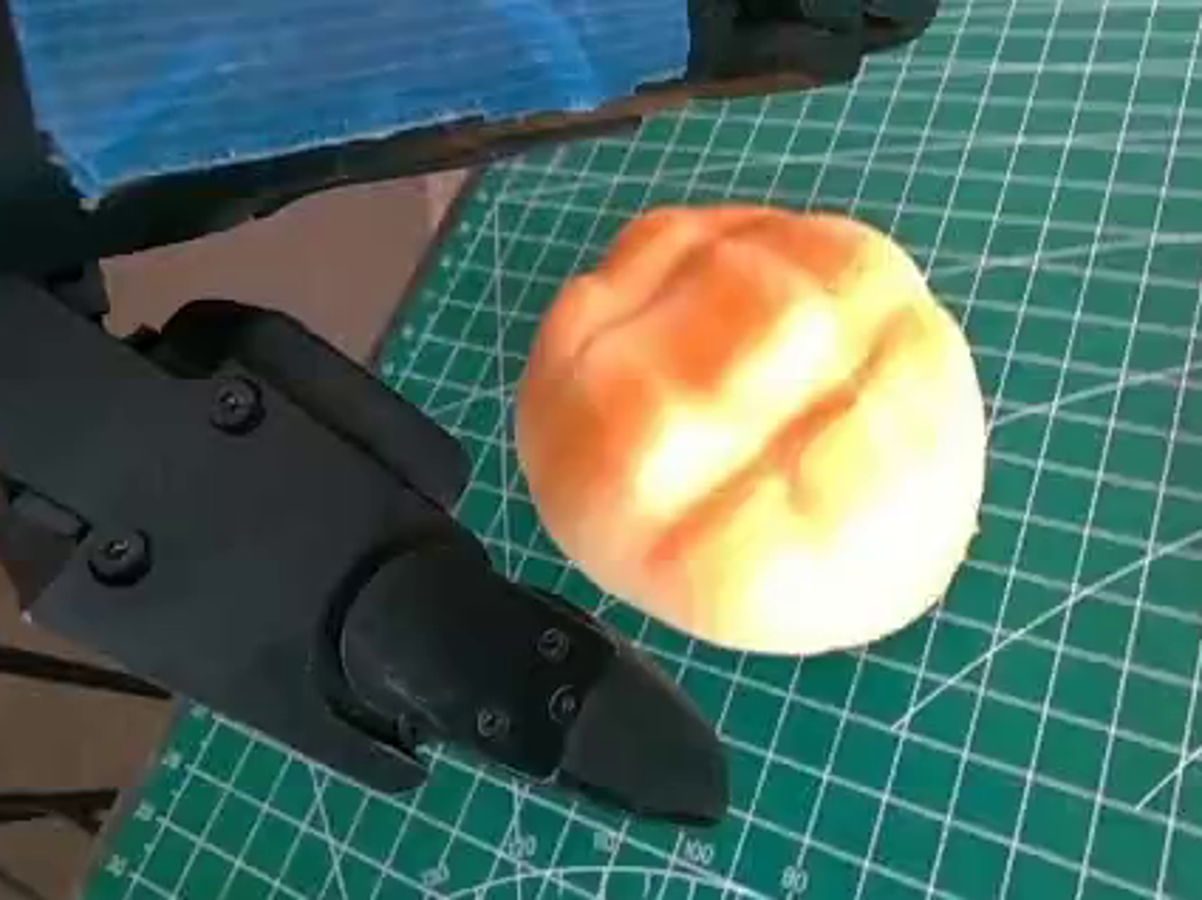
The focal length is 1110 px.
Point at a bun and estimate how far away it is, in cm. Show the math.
Location: (759, 431)
Edges: (516, 428), (985, 428)
Size in the image = 985 - 516 = 469 px
True size ≈ 7.3 cm
Depth = focal length · true size / size in the image = 1110 · 7.3 / 469 = 17.3 cm
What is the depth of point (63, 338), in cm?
7.4
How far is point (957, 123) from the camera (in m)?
0.23
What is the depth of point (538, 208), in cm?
25.9
